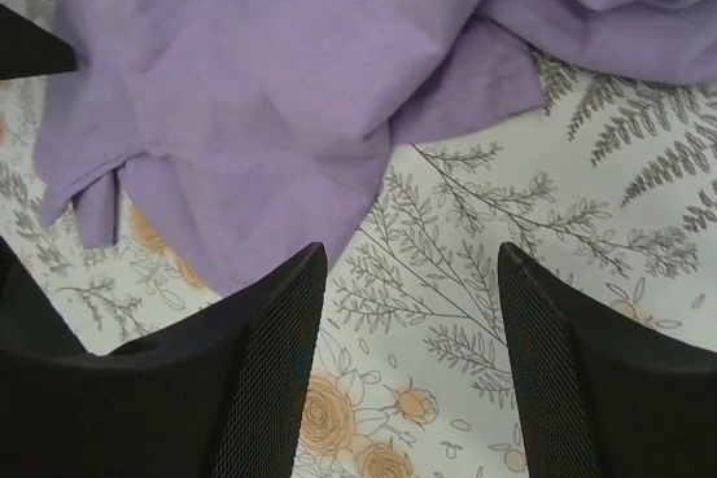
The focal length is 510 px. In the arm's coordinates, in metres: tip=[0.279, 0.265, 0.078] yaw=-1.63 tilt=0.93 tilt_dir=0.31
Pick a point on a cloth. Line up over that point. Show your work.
Cloth: pixel (272, 29)
Spot straight below the gripper: (481, 232)
Error right in the image ~ -0.075 m
Error up in the image ~ 0.082 m
Image right, in the arm's axes = (cos(yaw), sin(yaw)) = (cos(-1.63), sin(-1.63)) = (-0.059, -0.998)
Image up, in the arm's axes = (-sin(yaw), cos(yaw)) = (0.998, -0.059)
Move = error right * image right + error up * image up = -0.075 * (-0.059, -0.998) + 0.082 * (0.998, -0.059) = (0.086, 0.070) m
Goal = tip + move = (0.279, 0.265) + (0.086, 0.070) = (0.365, 0.335) m
Length of the move = sqrt(0.086**2 + 0.070**2) = 0.111 m
Already lined up (within 0.02 m)? 0.111 >= 0.02, so no
